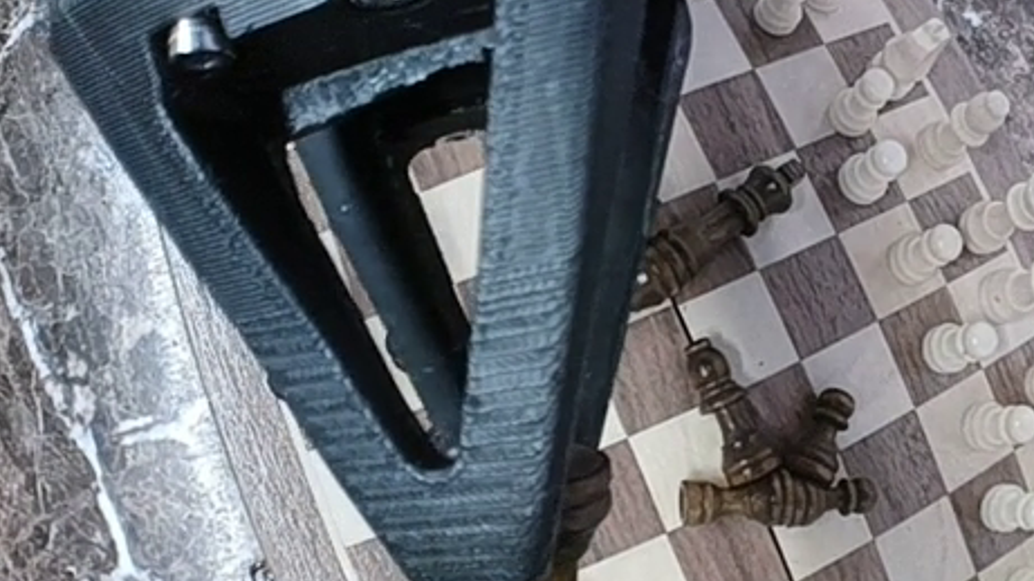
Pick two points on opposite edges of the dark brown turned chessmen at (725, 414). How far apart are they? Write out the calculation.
Actual size: about 4.2 cm
Opposite edges: (691, 346), (757, 478)
Size in pixels = sqrt((757 - 691)^2 + (478 - 346)^2) = 148 px
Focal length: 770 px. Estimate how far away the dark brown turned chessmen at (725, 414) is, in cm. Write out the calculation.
Distance = focal length * actual size / size in pixels = 770 * 4.2 / 148 = 21.9 cm
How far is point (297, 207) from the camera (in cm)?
8.3
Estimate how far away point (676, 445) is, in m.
0.217
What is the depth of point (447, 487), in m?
0.079
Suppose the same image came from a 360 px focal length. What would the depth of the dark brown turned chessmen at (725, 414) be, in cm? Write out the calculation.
Distance = focal length * actual size / size in pixels = 360 * 4.2 / 148 = 10.2 cm
